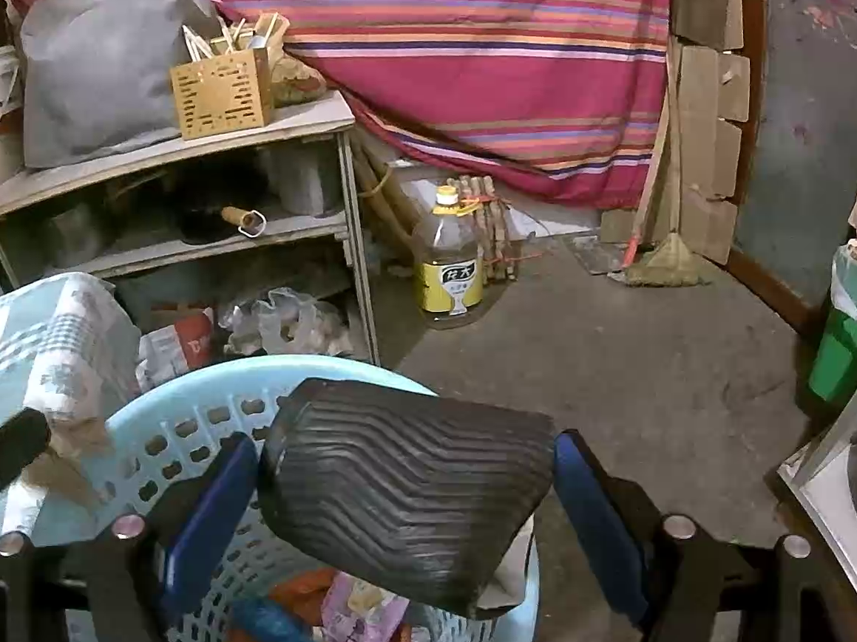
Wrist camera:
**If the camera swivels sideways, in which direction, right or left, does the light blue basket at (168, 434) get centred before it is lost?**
left

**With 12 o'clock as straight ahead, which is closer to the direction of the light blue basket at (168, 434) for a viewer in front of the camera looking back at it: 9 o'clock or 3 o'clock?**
3 o'clock

